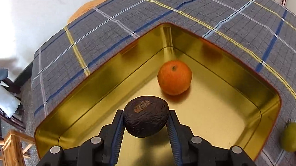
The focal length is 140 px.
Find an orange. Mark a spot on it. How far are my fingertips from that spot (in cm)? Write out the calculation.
Where the fingertips would meet: at (146, 116), depth ≈ 12.9 cm
Orange: at (175, 77), depth ≈ 14.8 cm
Ahead = object depth - fingertip depth = 14.8 - 12.9 = 1.9 cm
Right of the fingertips ≈ 3.1 cm
Down from the fingertips ≈ -3.7 cm
Distance = √(ahead² + right² + down²) = √(1.9² + 3.1² + (-3.7)²) = 5.2 cm
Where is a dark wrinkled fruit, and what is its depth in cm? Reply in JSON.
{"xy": [145, 119], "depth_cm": 10.4}
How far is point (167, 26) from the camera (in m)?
0.173
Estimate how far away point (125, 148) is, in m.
0.145
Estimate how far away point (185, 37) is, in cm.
16.5
